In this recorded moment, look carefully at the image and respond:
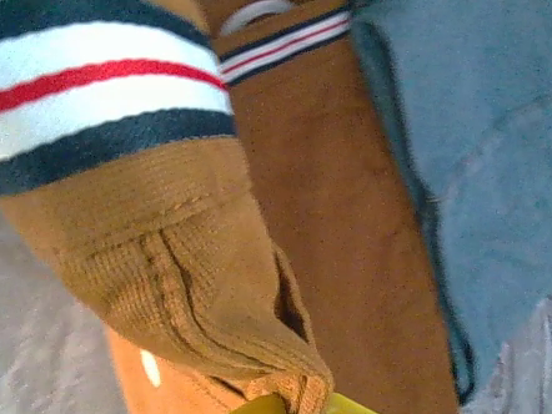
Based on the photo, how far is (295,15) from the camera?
1.035 feet

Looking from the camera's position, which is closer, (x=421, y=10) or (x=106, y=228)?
(x=106, y=228)

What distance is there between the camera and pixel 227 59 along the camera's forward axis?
0.291 m

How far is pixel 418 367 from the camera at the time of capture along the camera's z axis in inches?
14.96

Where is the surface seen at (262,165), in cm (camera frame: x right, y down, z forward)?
(-0.8, -2.6, 31.1)

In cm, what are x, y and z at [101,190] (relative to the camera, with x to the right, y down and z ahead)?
(-2.8, -0.3, 7.8)

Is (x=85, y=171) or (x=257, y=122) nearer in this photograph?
(x=85, y=171)

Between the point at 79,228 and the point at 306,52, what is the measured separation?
10.66 inches

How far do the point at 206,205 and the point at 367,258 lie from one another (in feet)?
0.938

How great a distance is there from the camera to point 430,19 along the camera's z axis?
341 mm

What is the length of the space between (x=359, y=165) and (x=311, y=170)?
0.136 feet

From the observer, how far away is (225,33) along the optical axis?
1.010 ft

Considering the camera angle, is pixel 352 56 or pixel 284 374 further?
pixel 352 56

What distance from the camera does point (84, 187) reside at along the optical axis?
3.09 inches

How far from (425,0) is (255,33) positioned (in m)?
0.124

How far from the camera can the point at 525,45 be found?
40.6 cm

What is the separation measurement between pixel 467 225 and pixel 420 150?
9.8cm

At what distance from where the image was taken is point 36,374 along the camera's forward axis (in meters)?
0.243

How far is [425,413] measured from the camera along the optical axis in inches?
15.12

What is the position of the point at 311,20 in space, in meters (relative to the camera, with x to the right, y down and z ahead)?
(0.023, -0.119, 0.321)

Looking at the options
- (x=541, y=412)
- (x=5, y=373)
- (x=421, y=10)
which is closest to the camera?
(x=5, y=373)

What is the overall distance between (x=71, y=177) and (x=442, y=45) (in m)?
0.331

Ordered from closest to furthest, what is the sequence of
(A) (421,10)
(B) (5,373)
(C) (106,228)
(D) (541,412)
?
(C) (106,228)
(B) (5,373)
(A) (421,10)
(D) (541,412)
